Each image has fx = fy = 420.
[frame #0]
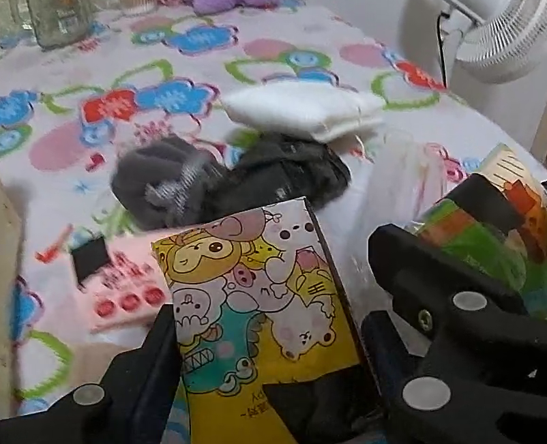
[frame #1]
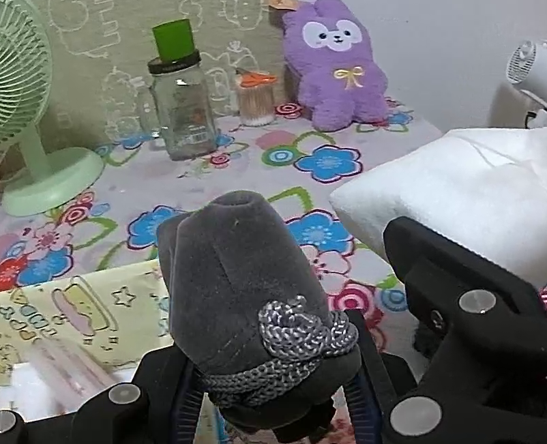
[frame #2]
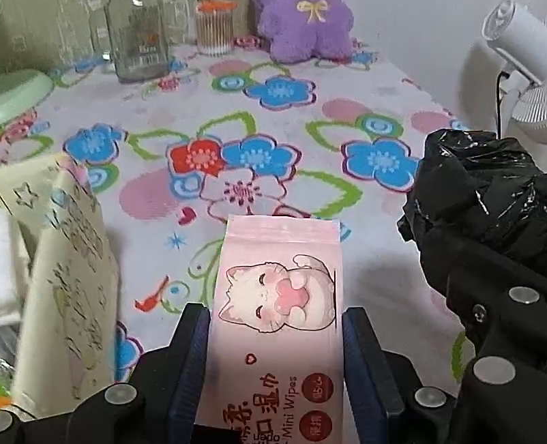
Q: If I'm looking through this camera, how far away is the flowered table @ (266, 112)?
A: 43.8 centimeters
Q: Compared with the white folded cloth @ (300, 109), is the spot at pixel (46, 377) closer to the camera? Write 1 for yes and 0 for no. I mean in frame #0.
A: 1
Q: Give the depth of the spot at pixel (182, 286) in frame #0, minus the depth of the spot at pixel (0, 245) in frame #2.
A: -6.1 centimeters
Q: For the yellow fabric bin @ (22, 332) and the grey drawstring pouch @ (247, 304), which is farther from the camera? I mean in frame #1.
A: The yellow fabric bin
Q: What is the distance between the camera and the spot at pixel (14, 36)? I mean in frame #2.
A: 53.8 centimeters
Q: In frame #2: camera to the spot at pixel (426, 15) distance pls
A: 69.2 centimeters
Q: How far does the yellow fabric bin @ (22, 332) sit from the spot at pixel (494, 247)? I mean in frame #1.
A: 28.0 centimeters
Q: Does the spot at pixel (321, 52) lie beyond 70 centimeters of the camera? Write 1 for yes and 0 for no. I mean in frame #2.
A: 0
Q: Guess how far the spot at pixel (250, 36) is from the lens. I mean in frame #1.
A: 63.6 centimeters
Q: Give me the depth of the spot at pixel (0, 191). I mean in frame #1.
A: 59.3 centimeters
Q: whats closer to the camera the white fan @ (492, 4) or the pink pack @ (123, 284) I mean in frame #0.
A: The pink pack
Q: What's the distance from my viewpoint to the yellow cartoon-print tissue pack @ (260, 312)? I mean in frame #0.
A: 10.5 centimeters
